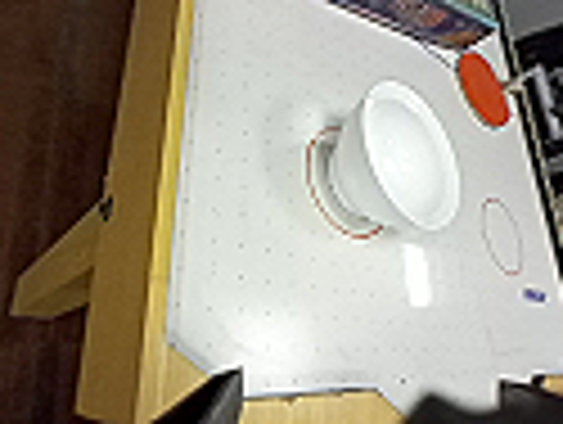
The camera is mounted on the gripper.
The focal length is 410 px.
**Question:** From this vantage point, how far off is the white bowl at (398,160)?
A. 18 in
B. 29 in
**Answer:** A. 18 in

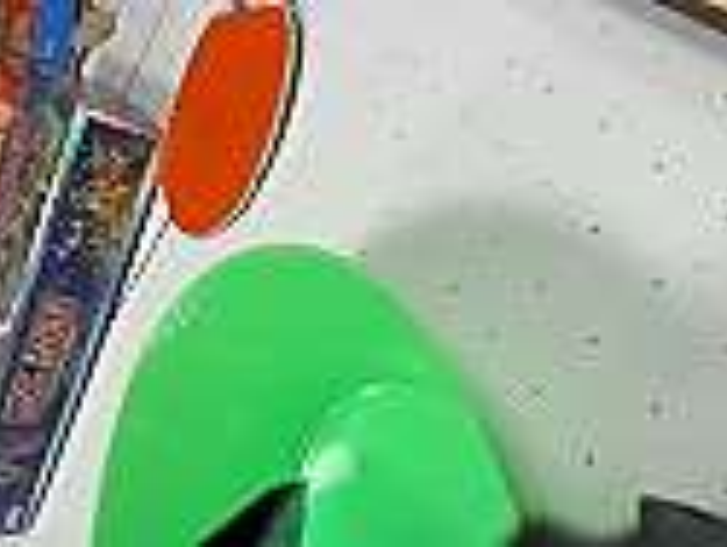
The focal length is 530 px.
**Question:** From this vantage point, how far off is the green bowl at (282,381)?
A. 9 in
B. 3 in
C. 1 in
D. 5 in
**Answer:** A. 9 in

